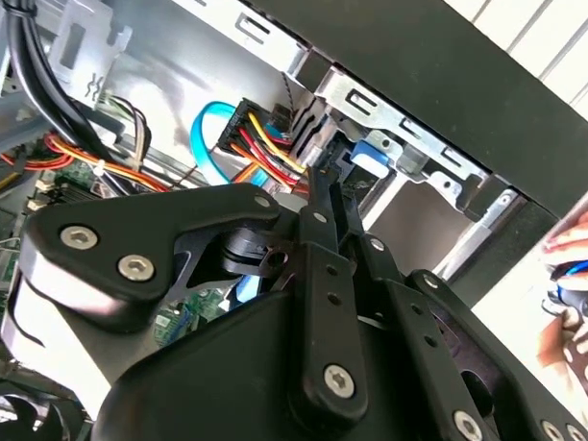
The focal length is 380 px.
### Camera-to-blue bracket @ (369, 159) range? Round it. Tell me briefly.
Somewhere near 16 centimeters.

### Distance of the spot at pixel (103, 225) from the lens? Round it. Answer in a sentence.
The camera is 8 centimeters from the spot at pixel (103, 225).

### Which is nearer to the camera, would you say: the spot at pixel (297, 52) or the spot at pixel (186, 370)? Tell me briefly.
The spot at pixel (186, 370).

### Can you tell me which is farther away, the spot at pixel (30, 372) or the spot at pixel (479, 56)? Tell me briefly.
Farther: the spot at pixel (30, 372)

### I'd like the distance from the camera to the spot at pixel (257, 90). Round it. Tell me briefly.
About 30 centimeters.

